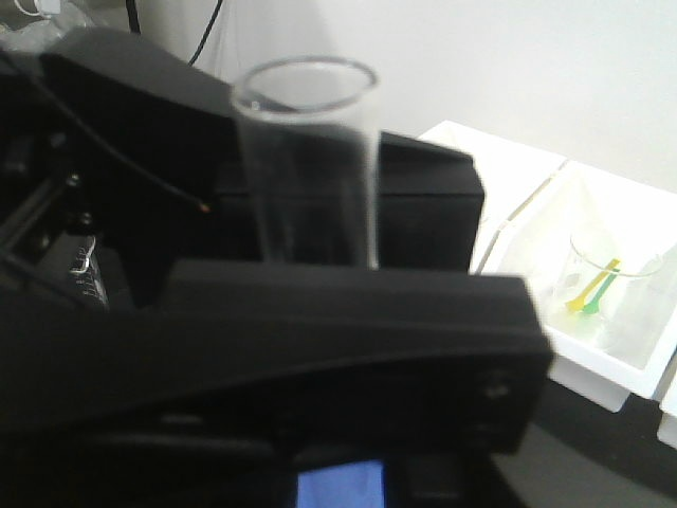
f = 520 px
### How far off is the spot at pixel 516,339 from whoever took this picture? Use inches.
Roughly 2.7 inches.

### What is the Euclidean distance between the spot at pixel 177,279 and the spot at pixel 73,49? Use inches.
Roughly 3.5 inches.

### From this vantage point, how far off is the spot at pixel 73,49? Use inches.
Roughly 5.1 inches.

